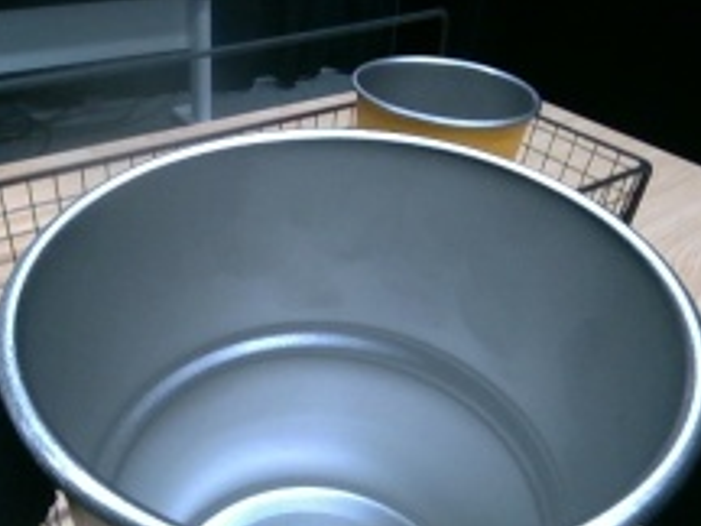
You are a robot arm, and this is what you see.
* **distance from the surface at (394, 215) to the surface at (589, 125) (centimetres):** 57.1
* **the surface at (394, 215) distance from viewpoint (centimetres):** 10.7
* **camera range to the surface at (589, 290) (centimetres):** 9.3
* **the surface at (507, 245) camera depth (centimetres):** 10.1
